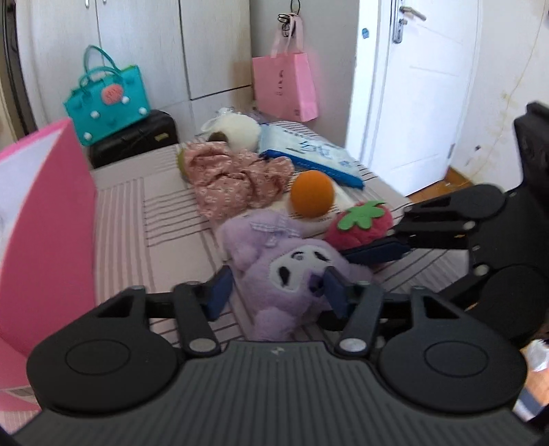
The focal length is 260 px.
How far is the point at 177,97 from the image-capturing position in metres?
1.003

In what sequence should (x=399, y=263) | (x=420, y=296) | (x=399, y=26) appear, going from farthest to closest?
(x=399, y=26)
(x=399, y=263)
(x=420, y=296)

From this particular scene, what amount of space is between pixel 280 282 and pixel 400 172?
45.87 inches

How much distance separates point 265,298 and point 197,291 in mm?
58

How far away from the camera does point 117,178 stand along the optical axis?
311 millimetres

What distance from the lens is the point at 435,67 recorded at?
817 mm

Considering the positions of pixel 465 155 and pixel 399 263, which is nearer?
pixel 399 263

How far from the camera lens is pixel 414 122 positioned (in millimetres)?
960

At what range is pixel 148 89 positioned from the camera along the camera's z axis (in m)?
0.895

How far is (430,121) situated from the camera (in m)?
1.018

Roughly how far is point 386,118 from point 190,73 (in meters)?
0.845

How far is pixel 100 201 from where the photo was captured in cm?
27.4

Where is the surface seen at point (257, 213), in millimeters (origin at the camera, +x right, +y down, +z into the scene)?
(-14, 1, 197)

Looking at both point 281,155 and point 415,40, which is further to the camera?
point 415,40

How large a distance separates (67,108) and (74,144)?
61.5 cm

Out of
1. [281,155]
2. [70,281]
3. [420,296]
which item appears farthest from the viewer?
[281,155]

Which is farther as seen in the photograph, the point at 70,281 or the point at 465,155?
the point at 465,155

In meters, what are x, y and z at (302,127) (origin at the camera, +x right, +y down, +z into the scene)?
(0.046, -0.149, 0.433)

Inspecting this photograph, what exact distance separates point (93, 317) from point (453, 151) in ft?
5.800

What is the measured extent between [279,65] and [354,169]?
77.5 cm

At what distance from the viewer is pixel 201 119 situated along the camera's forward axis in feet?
3.748

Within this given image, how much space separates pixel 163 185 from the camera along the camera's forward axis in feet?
0.976

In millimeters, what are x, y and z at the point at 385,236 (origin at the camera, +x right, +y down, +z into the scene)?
(81, 19, 180)
